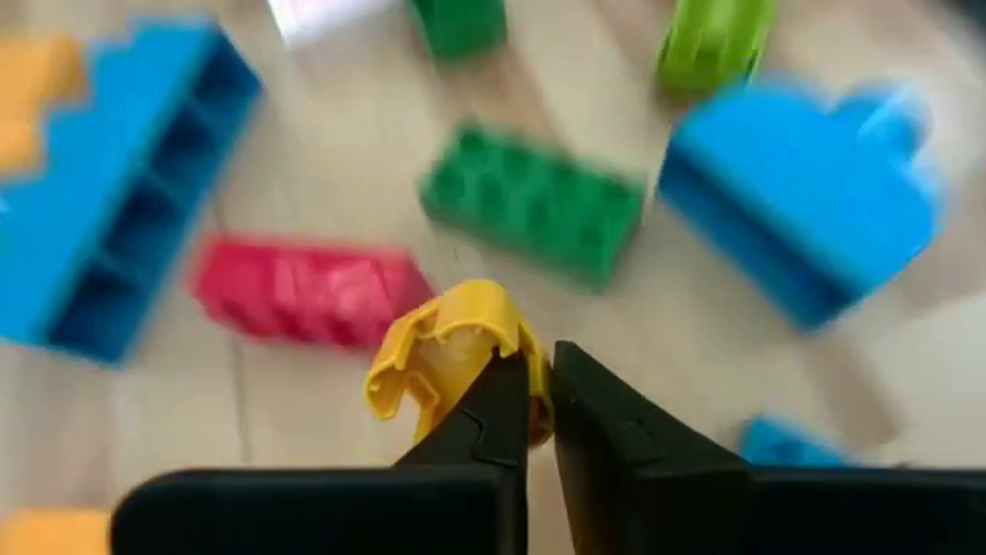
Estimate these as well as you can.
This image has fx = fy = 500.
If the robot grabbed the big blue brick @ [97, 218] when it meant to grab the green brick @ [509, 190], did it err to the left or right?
left

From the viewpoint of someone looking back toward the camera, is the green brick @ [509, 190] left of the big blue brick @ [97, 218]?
yes

